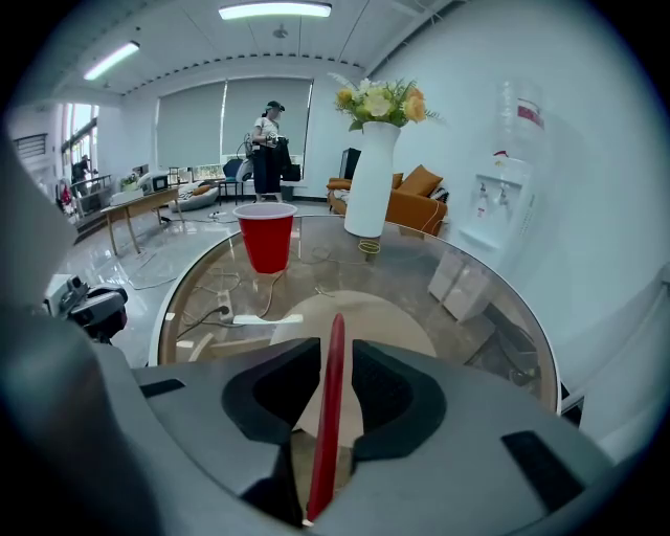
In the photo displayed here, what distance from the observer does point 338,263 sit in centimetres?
26.4

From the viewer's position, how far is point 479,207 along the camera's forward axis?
596 millimetres

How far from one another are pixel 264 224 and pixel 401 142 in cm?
212.3

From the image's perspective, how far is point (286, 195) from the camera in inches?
114.64

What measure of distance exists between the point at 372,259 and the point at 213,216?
91.74 inches

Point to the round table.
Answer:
(471,304)

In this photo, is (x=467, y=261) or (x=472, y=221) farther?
(x=472, y=221)

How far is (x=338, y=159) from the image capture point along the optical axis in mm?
2863

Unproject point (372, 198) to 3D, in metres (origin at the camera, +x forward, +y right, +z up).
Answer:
(0.305, 0.071, 0.130)

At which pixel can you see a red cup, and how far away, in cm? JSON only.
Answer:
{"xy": [266, 238], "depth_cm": 16.3}

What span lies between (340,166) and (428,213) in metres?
2.197

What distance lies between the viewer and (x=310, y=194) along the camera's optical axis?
3.170 m

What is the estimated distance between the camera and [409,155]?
4.707ft

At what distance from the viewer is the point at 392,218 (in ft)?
3.376

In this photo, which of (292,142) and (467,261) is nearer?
(467,261)

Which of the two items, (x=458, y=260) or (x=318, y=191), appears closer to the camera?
(x=458, y=260)

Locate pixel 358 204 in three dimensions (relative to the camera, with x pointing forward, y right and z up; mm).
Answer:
(319, 45, 121)

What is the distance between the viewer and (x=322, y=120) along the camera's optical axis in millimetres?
2451

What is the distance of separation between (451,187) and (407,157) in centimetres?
74.1
